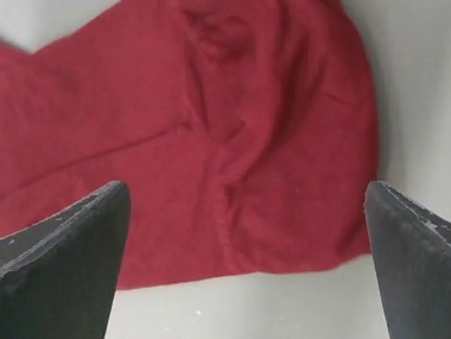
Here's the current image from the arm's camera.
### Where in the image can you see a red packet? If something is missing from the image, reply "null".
null

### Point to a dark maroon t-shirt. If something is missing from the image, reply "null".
(199, 142)

